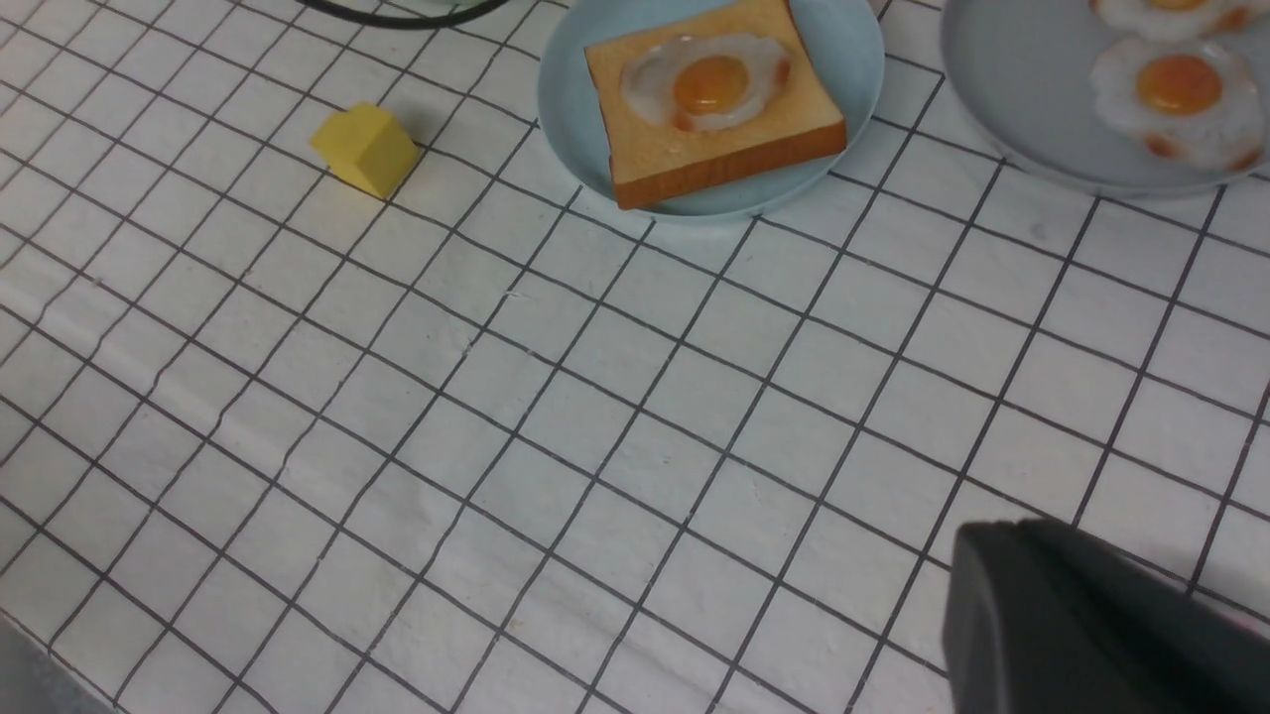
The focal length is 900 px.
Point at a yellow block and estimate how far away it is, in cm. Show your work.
Position in the image: (368, 150)
Edge pixels: (338, 177), (395, 120)
Apparent span = √((395 - 338)² + (177 - 120)²) = 81 px
Real span ≈ 4.7 cm
Distance = focal length × real span / apparent span = 900 × 4.7 / 81 = 52.2 cm
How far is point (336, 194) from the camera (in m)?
0.53
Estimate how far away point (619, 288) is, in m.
0.47
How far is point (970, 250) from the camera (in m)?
0.44
